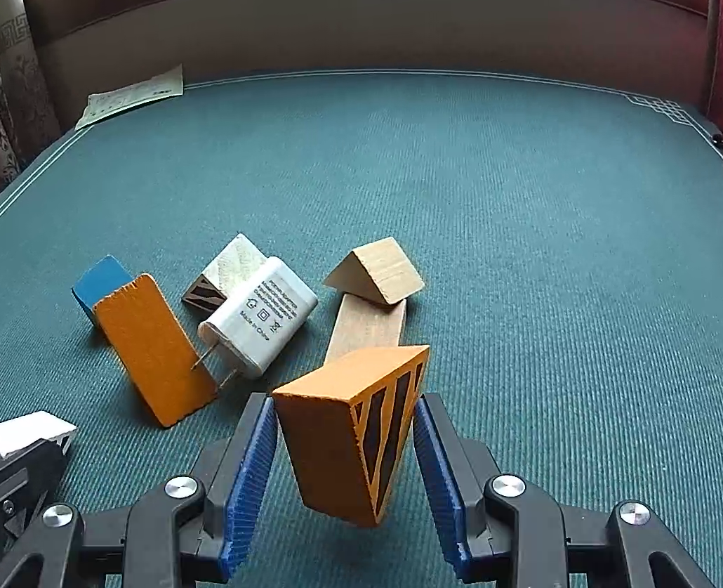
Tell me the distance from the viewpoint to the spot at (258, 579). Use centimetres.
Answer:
11.7 centimetres
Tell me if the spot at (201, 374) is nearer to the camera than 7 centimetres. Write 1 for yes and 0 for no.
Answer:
0
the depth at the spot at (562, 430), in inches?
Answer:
5.8 inches
